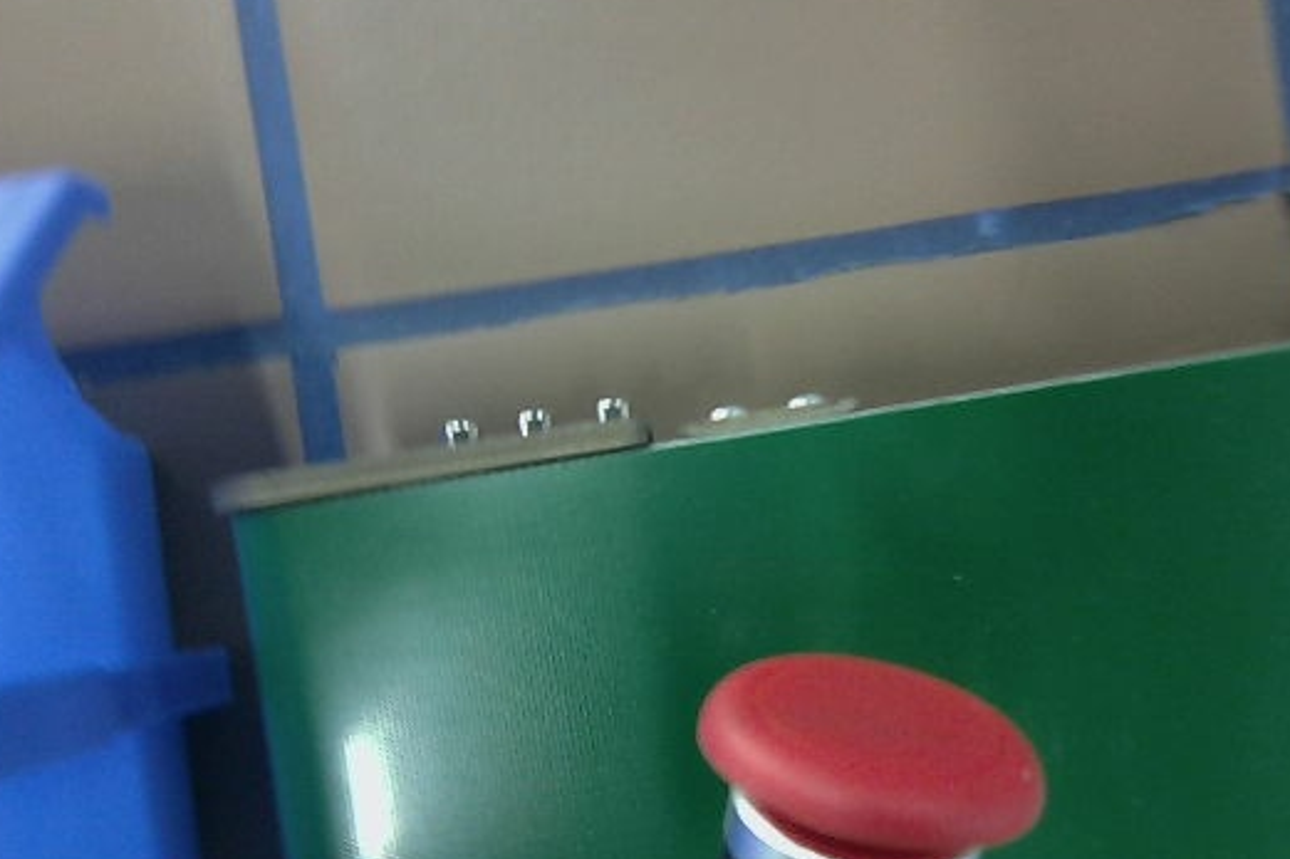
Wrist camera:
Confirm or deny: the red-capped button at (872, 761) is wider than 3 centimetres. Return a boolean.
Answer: true
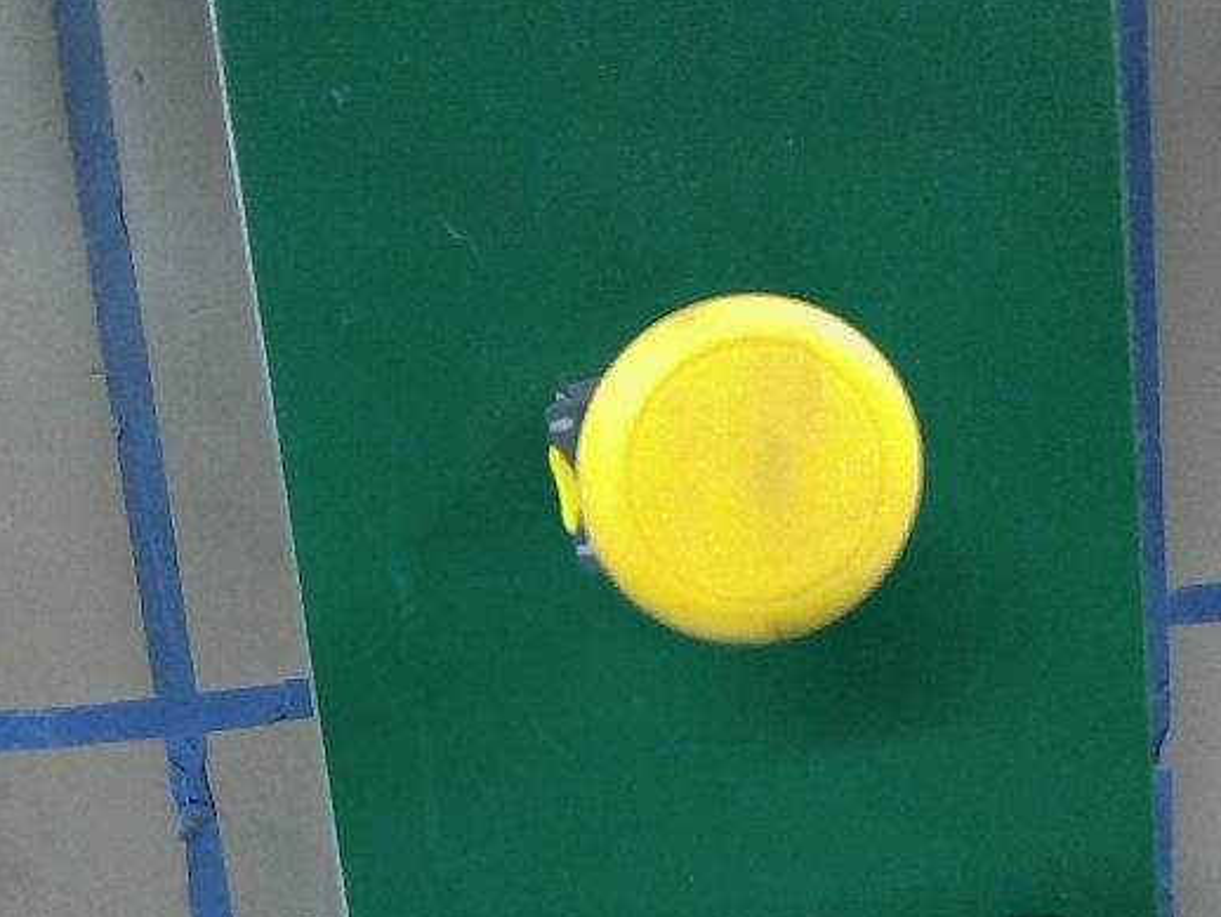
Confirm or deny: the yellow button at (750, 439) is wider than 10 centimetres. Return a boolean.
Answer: false
